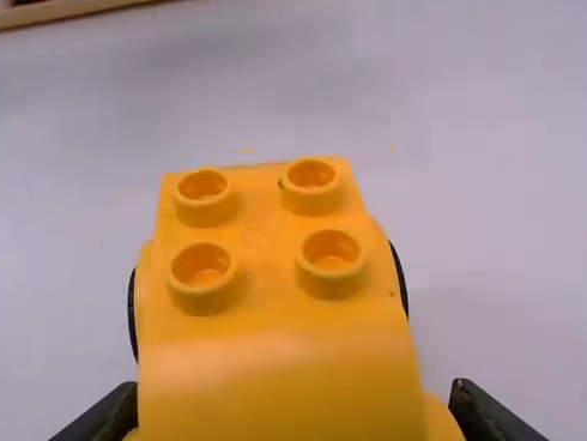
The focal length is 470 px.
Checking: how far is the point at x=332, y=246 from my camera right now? 6.5 centimeters.
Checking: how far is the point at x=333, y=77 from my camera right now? 27.3 centimeters.
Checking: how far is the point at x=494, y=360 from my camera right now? 13.4 centimeters.
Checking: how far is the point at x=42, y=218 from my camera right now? 20.6 centimeters.
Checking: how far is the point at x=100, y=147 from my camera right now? 24.4 centimeters.
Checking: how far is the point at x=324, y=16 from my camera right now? 34.2 centimeters.
